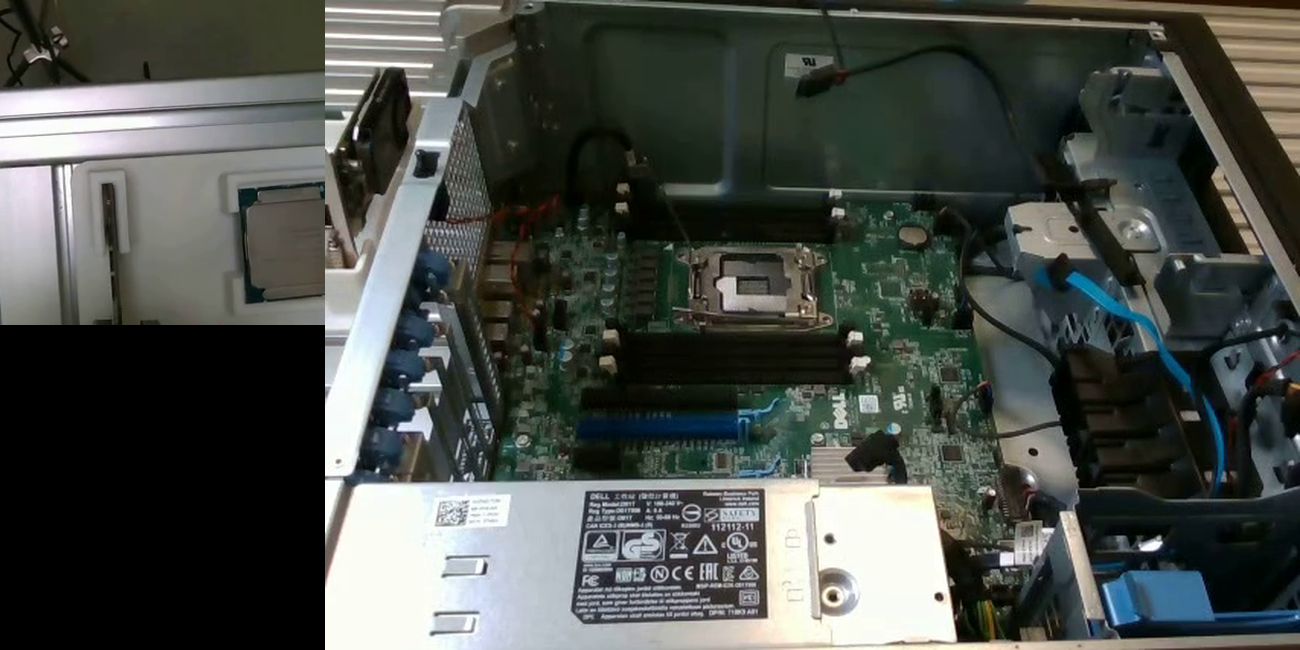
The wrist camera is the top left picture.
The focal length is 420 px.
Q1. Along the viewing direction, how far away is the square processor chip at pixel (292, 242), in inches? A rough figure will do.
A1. 8 in

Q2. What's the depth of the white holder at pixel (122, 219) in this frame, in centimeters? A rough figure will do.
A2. 17 cm

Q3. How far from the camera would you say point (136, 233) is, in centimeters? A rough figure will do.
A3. 20 cm

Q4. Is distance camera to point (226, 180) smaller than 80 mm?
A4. nope

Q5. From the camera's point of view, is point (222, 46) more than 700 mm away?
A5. yep

